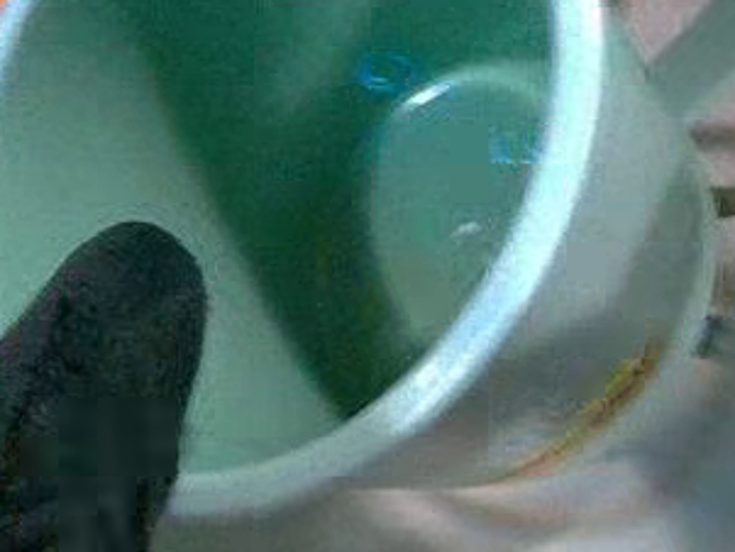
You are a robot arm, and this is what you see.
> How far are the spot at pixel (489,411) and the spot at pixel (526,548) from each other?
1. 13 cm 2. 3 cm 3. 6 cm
3
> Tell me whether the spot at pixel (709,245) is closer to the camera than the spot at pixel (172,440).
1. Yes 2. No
2
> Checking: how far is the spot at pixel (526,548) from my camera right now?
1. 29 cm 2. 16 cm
2
